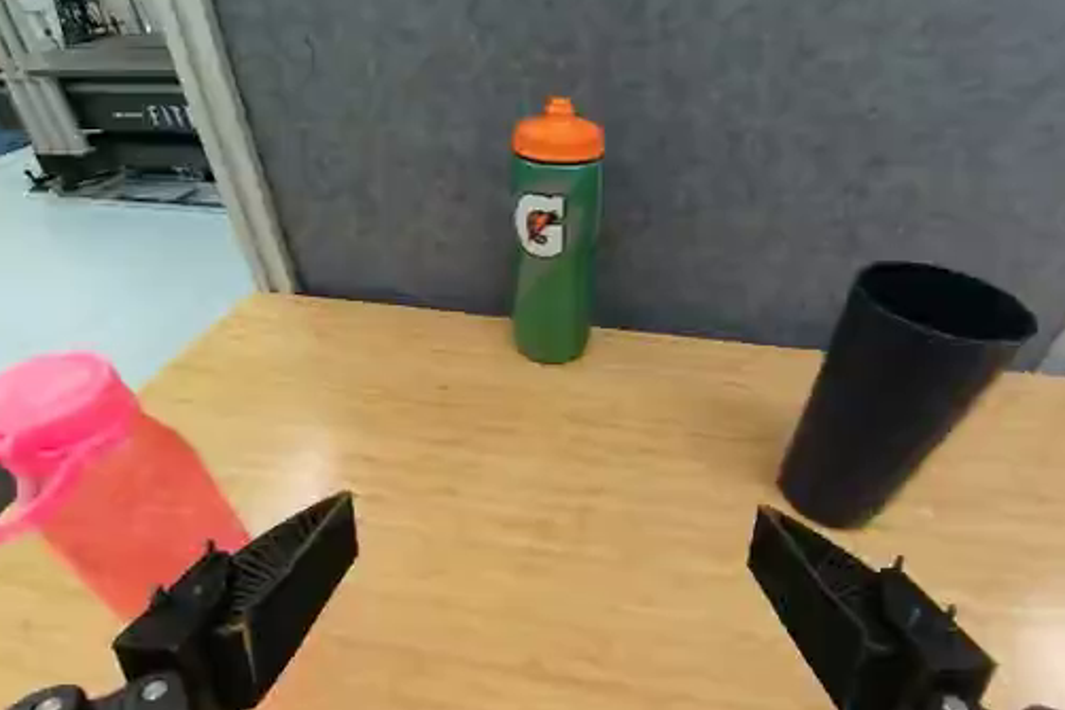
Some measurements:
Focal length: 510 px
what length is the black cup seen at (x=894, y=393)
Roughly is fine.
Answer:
That's around 0.18 m.
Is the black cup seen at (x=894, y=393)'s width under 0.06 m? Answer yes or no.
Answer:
No.
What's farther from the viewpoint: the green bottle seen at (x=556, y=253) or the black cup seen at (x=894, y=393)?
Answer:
The green bottle is the farther one.
